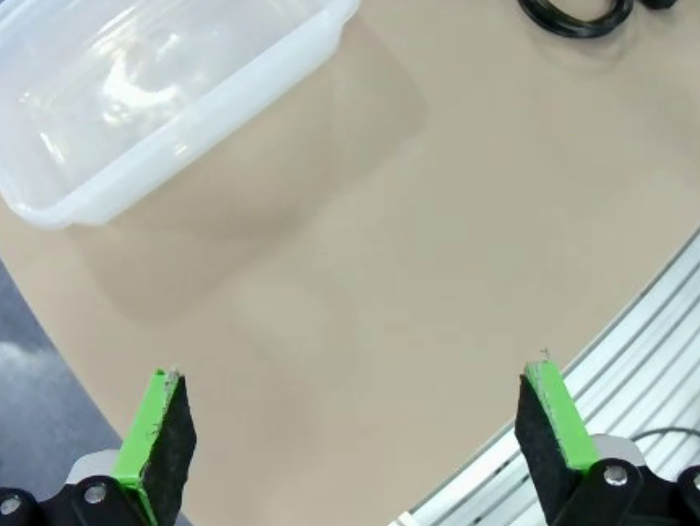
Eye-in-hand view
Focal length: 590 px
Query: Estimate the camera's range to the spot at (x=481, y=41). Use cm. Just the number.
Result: 53.5
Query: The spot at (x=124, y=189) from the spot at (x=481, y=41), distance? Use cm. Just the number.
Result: 35.7
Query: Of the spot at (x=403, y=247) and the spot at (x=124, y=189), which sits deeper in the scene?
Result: spot at (x=403, y=247)
